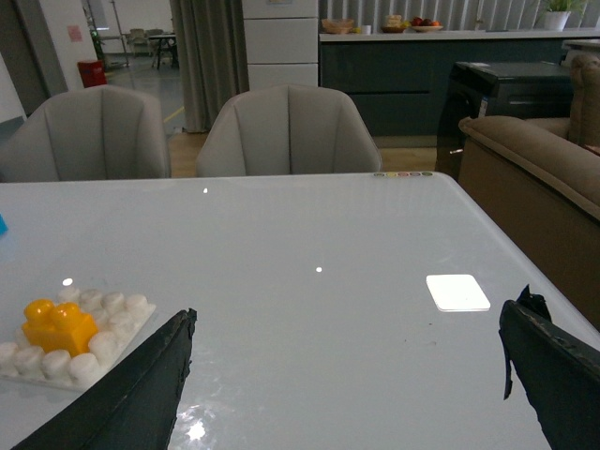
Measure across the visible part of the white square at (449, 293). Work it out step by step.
Physical span ≈ 7.1 cm
Edge pixels: (431, 293), (483, 293)
Span in pixels = 483 - 431 = 52 px
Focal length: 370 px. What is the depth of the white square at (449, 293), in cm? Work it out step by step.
Depth = focal length × physical span / span in pixels = 370 × 7.1 / 52 = 50.5 cm
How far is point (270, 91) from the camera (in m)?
1.025
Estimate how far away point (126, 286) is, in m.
0.530
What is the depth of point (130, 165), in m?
1.000
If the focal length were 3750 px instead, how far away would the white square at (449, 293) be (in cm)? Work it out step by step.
Depth = focal length × physical span / span in pixels = 3750 × 7.1 / 52 = 512.0 cm
